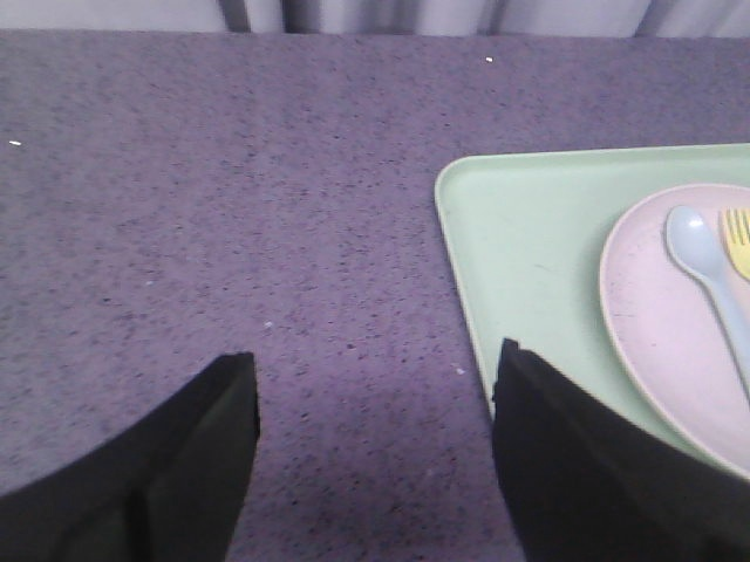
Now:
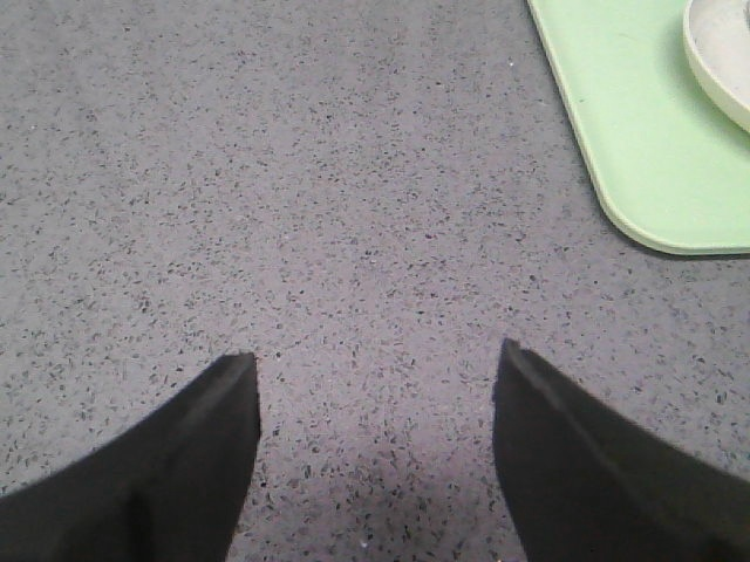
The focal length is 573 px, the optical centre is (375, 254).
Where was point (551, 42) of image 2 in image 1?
[464, 294]
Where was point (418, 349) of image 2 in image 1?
out of view
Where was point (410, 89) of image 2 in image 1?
[318, 358]
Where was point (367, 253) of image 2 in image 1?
out of view
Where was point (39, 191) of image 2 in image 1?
out of view
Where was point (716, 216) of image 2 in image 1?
hidden
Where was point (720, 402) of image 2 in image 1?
out of view
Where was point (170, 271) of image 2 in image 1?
out of view
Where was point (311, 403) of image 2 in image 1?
out of view
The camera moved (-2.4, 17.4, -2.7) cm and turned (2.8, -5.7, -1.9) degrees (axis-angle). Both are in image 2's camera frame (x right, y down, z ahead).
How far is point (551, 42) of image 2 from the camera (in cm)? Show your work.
Match in image 1: (464, 294)
Lens distortion: small
Corrected for the turn = (464, 294) rotated by (-2.8, 5.7, 1.9) degrees = (522, 327)
Parallax in y = 327 − 42 = 285 px
Pixels from centre = 327 − 254 = 73 px
Depth = (focal length × move down − pixels from centre × move ahead) / parallax = (573 × 17.4 − 73 × (-2.7)) / 285 = (9970.2 − (-197.1)) / 285 = 10167.3 / 285 = 35.7 cm
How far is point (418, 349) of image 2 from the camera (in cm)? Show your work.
Match in image 1: out of view, so can't triangulate
Depth ≈ 24.9 cm
